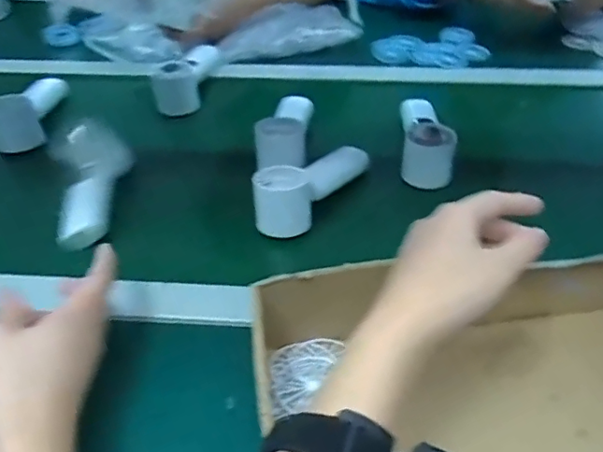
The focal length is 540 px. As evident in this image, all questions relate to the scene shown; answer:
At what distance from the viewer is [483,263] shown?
0.305 metres

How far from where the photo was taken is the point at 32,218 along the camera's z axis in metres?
0.868

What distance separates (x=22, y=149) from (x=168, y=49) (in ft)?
0.962

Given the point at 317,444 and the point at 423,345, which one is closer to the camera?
the point at 317,444

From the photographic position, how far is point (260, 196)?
0.520m

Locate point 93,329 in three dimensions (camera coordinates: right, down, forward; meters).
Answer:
(-0.147, 0.073, 0.385)

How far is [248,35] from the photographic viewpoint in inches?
33.15

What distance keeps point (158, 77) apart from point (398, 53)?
366 millimetres

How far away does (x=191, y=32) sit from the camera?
0.787m

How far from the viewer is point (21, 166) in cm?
66.5

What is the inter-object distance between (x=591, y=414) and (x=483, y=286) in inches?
7.60

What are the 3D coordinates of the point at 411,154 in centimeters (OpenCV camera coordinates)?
(12.1, -7.8, 58.6)

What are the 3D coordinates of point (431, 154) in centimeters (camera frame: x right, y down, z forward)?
(14.2, -7.8, 58.4)

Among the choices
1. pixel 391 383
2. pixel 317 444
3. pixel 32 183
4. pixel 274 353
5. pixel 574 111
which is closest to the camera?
pixel 317 444

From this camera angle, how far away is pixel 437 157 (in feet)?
1.920

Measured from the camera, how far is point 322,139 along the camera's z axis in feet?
4.091

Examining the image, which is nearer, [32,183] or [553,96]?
[32,183]

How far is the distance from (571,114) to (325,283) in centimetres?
62.1

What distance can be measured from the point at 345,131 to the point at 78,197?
78.1 cm

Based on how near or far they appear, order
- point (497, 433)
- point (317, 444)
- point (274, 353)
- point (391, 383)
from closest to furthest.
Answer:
point (317, 444)
point (391, 383)
point (497, 433)
point (274, 353)

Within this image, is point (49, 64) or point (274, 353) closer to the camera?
point (274, 353)

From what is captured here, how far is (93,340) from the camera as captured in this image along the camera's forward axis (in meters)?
0.381

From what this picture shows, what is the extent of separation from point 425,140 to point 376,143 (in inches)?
25.58
